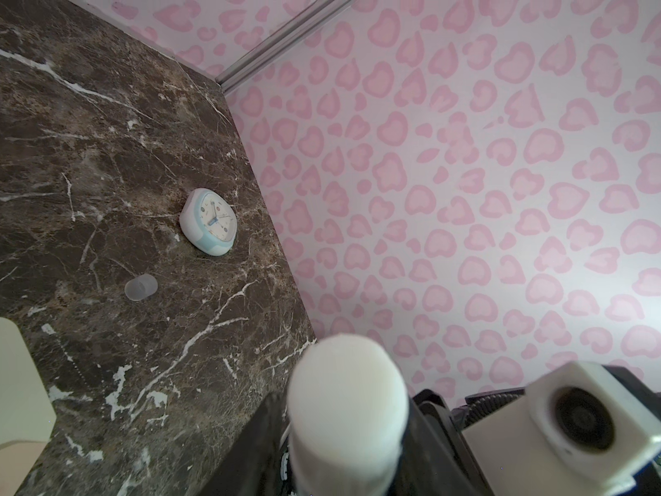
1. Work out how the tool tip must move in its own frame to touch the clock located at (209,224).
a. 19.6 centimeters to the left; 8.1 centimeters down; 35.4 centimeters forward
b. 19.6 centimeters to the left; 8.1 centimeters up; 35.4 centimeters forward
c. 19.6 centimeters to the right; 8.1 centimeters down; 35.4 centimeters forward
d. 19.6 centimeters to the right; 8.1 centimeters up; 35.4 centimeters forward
a.
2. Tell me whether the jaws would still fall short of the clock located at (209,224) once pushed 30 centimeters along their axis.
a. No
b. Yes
b.
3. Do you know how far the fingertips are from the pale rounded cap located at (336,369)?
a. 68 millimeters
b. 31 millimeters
b.
